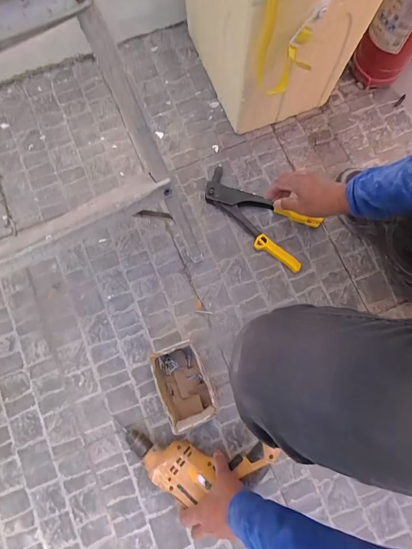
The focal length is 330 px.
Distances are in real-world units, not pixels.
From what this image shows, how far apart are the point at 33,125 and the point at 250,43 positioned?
51.8 cm

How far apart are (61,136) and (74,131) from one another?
1.15 inches

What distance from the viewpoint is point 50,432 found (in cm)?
61.2

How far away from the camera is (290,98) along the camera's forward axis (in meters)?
0.652

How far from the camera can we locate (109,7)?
0.692m

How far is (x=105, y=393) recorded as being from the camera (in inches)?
24.69

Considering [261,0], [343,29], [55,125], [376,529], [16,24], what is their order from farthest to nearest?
[55,125], [376,529], [343,29], [261,0], [16,24]

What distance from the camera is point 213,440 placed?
615mm

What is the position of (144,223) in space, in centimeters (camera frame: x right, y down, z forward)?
(-12.6, -10.5, 67.7)

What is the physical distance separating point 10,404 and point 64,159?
1.680 feet

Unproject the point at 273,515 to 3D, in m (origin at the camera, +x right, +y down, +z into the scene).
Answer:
(0.085, 0.304, 0.414)

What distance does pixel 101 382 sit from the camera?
631 mm

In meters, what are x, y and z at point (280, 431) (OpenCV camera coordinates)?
(0.070, 0.148, 0.309)

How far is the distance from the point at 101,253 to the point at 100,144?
256mm

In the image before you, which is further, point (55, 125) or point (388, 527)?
point (55, 125)

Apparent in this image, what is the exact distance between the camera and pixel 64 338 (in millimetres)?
645

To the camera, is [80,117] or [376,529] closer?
[376,529]

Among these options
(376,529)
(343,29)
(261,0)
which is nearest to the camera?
(261,0)

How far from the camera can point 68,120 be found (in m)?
0.733

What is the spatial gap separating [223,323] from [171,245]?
19.3 centimetres

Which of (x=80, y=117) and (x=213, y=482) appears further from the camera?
(x=80, y=117)

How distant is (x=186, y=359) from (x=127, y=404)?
0.139 meters

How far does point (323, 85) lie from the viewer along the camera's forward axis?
65.8 centimetres
